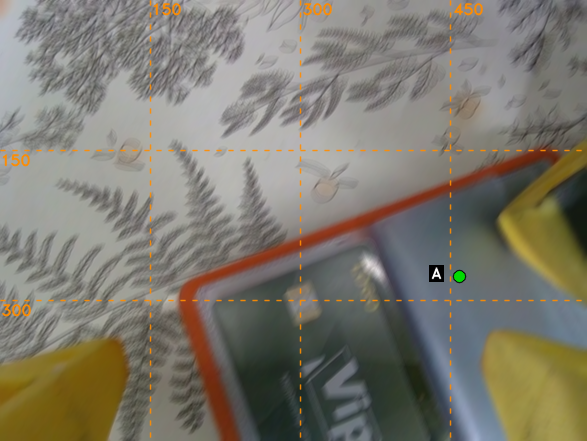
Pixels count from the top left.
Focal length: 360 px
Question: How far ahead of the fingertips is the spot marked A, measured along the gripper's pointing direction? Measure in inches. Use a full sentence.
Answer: The axial distance from the jaws to the spot marked A is 1.1 in.

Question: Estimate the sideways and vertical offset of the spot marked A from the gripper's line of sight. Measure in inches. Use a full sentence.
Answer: To point right at the spot marked A, I need to shift 2.0 in right and 0.2 in up.

